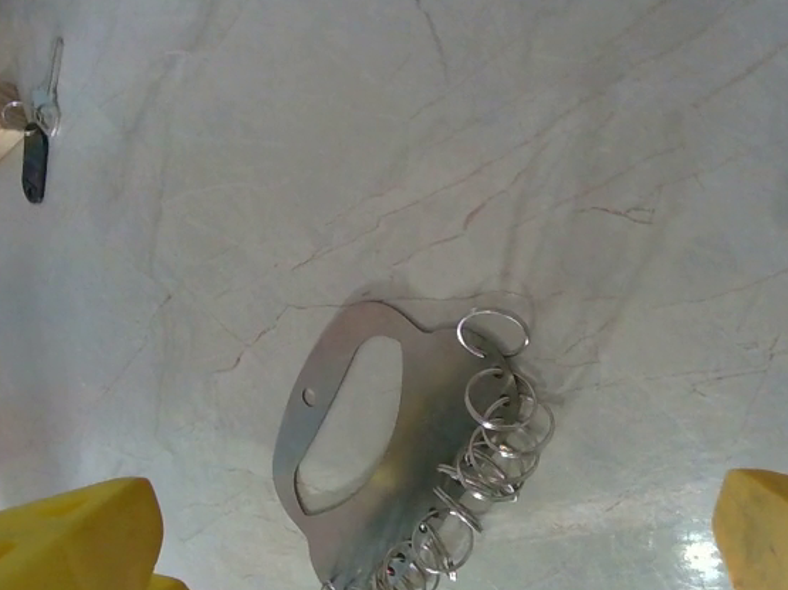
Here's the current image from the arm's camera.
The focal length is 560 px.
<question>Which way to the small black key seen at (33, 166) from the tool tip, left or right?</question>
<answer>left</answer>
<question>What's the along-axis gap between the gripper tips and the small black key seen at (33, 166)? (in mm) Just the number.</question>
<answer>253</answer>
